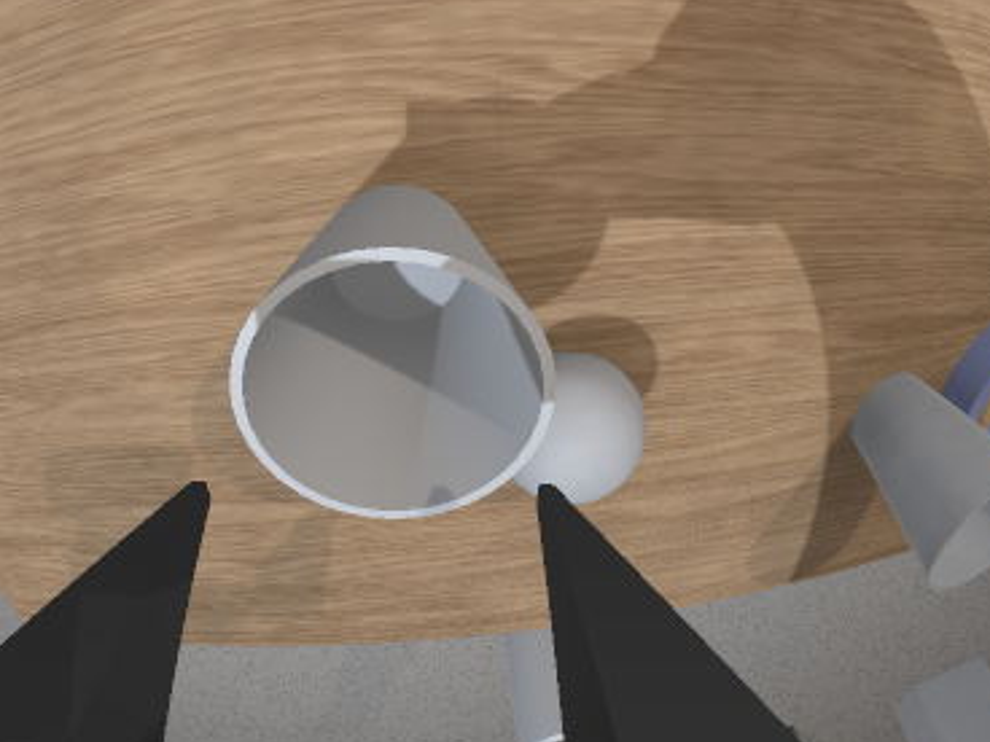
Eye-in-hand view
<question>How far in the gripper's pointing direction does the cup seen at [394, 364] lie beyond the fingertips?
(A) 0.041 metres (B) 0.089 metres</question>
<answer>B</answer>
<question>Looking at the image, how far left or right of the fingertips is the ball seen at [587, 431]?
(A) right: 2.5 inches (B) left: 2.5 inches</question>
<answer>A</answer>
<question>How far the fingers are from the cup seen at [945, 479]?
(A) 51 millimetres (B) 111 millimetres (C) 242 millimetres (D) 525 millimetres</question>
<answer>C</answer>
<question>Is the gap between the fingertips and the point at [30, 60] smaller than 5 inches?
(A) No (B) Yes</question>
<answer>A</answer>
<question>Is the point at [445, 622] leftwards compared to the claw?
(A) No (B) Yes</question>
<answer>A</answer>
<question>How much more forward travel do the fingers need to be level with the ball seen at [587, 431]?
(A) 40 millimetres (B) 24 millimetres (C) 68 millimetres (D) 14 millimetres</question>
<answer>C</answer>
